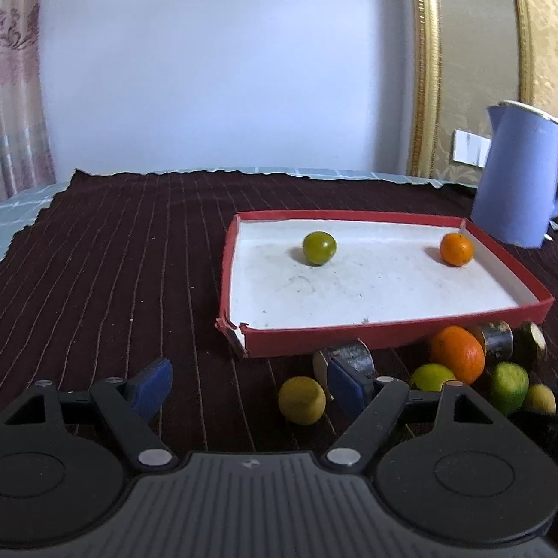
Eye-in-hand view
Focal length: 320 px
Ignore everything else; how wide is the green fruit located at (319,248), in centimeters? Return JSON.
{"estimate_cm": 3.5}
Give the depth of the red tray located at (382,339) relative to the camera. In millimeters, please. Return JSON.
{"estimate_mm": 211}
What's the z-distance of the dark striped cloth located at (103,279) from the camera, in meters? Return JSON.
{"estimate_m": 0.306}
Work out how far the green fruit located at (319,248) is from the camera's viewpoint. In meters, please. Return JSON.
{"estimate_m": 0.311}
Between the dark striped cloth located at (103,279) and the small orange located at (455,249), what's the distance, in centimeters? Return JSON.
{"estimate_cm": 38.2}
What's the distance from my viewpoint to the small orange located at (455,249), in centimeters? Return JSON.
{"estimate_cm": 30.7}
